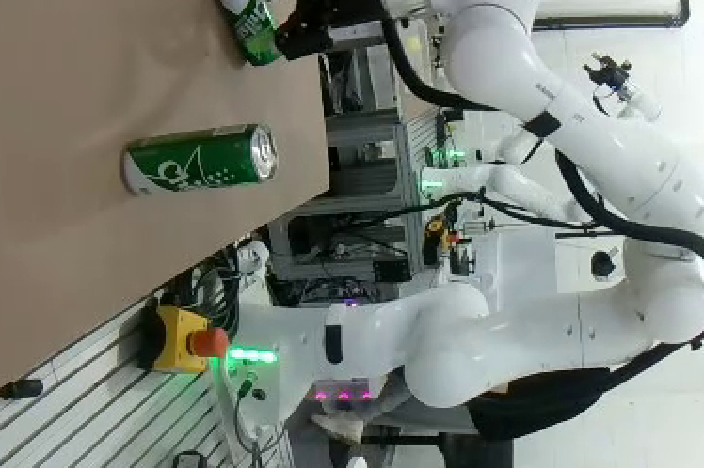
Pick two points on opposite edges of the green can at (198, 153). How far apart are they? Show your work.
Physical size ≈ 4.7 cm
Endpoints: (196, 132), (202, 187)
Size in pixels = √((202 − 196)² + (187 − 132)²) = 55 px
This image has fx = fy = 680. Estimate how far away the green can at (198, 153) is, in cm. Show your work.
Distance = focal length × physical size / size in pixels = 680 × 4.7 / 55 = 58.1 cm
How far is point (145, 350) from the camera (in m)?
0.834
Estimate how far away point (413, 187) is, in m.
2.609
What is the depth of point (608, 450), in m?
4.082
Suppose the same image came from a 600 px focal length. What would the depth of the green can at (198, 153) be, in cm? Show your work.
Distance = focal length × physical size / size in pixels = 600 × 4.7 / 55 = 51.3 cm
